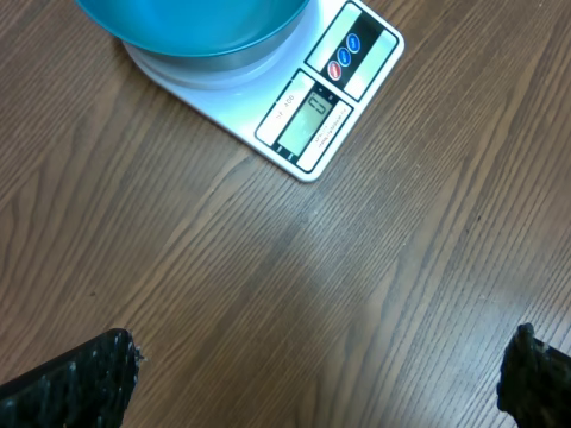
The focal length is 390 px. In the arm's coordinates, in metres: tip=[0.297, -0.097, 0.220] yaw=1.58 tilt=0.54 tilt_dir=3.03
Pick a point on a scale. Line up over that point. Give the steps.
Scale: at (288, 101)
Going straight down, the gripper lands at: (304, 277)
Gap right in the picture ≈ -0.015 m
Gap up in the picture ≈ 0.141 m
Picture right, in the arm's axes = (cos(yaw), sin(yaw)) = (cos(1.58), sin(1.58)) = (-0.009, 1.000)
Picture up, in the arm's axes = (-sin(yaw), cos(yaw)) = (-1.000, -0.009)
Move = gap right × picture right + gap up × picture up = -0.015 × (-0.009, 1.000) + 0.141 × (-1.000, -0.009) = (-0.141, -0.016) m
New position = tip + move = (0.297, -0.097) + (-0.141, -0.016) = (0.156, -0.113) m
Length of the move = √((-0.141)² + (-0.016)²) = 0.142 m
Lined up already (within 0.02 m)? 0.142 ≥ 0.02, so no
